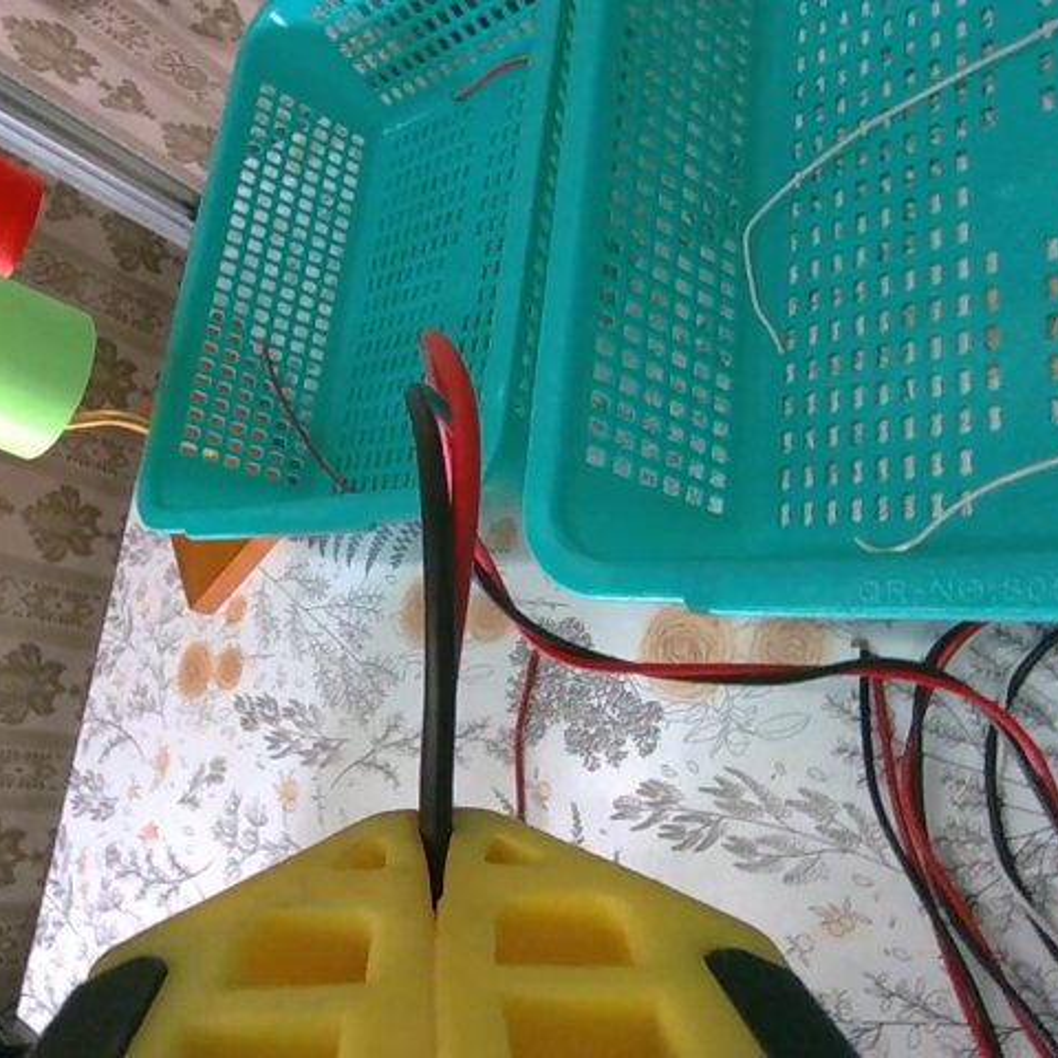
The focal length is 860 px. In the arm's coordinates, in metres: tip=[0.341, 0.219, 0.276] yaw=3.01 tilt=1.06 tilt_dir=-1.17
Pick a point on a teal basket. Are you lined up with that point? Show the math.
Teal basket: pixel (713, 468)
Going straight down, the gripper lands at: (987, 876)
Error right in the image ≈ -0.054 m
Error up in the image ≈ 0.153 m
Image right, in the arm's axes = (cos(yaw), sin(yaw)) = (cos(3.01), sin(3.01)) = (-0.991, 0.131)
Image up, in the arm's axes = (-sin(yaw), cos(yaw)) = (-0.131, -0.991)
Move = error right × image right + error up × image up = -0.054 × (-0.991, 0.131) + 0.153 × (-0.131, -0.991) = (0.033, -0.159) m
Goal = tip + move = (0.341, 0.219) + (0.033, -0.159) = (0.374, 0.060) m
Length of the move = √(0.033² + (-0.159)²) = 0.162 m
Lined up (within 0.02 m)? 0.162 ≥ 0.02, so no
